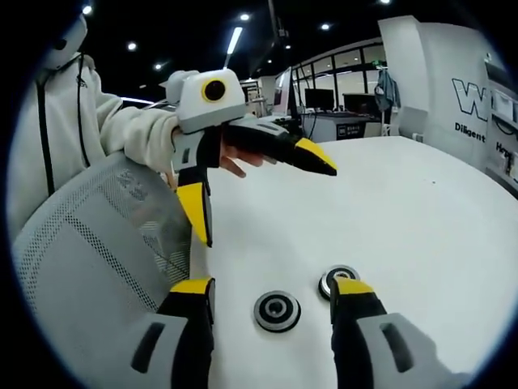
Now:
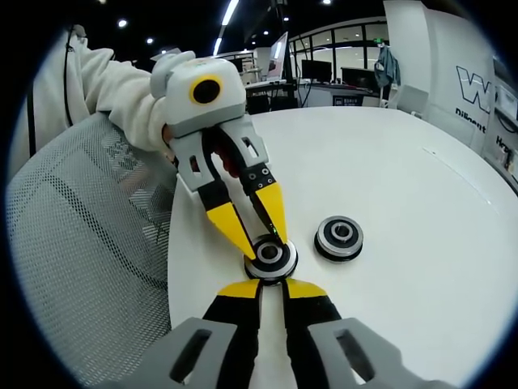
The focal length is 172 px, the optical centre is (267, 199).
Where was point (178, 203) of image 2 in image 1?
[194, 247]
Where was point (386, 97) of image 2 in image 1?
[387, 121]
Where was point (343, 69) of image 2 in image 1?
[345, 95]
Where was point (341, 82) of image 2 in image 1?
[343, 109]
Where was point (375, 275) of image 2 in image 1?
hidden
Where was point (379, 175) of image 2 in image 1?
[379, 217]
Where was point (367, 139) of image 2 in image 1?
[369, 177]
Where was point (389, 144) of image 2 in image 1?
[390, 180]
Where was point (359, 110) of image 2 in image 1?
[361, 142]
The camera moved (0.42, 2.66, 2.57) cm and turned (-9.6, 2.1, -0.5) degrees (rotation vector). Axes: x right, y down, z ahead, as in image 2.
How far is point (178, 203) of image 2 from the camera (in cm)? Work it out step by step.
Match in image 1: (194, 247)
Lens distortion: too large to triangulate
Depth by eye ≈ 21.9 cm
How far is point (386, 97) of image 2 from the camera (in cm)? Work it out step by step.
Match in image 1: (387, 121)
Lens distortion: too large to triangulate
Depth by eye ≈ 162.0 cm
